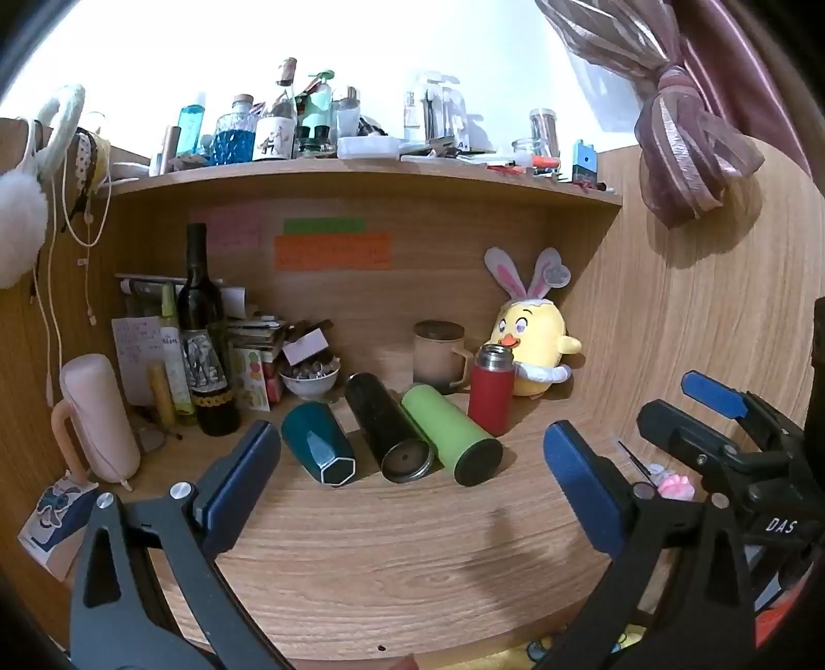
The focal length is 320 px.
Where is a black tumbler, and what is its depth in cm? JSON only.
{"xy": [405, 456], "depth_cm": 34.1}
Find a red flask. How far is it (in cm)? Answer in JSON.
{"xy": [494, 370], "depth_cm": 40.2}
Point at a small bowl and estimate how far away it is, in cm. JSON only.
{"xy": [310, 389], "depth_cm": 49.0}
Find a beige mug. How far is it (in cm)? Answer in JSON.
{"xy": [442, 364], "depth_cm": 53.4}
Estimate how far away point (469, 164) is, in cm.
33.0
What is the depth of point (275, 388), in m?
0.470
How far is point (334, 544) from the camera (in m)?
0.245
